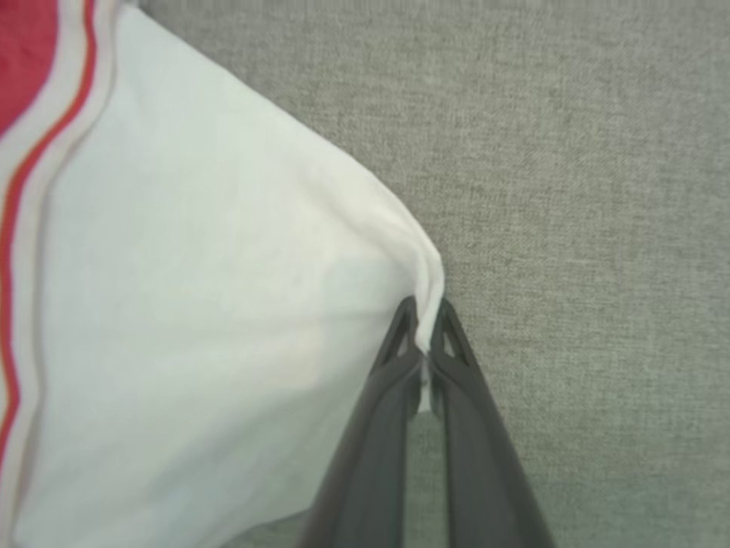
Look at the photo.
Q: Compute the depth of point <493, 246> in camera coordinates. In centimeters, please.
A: 9.7
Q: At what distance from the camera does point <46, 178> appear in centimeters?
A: 10.1
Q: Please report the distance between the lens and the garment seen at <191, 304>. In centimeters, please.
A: 10.0
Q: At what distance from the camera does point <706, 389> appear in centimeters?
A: 9.7
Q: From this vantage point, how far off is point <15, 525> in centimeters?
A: 10.5
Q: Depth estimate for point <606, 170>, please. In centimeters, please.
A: 9.6
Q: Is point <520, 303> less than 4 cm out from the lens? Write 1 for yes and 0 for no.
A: 0
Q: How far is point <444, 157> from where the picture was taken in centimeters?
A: 9.7
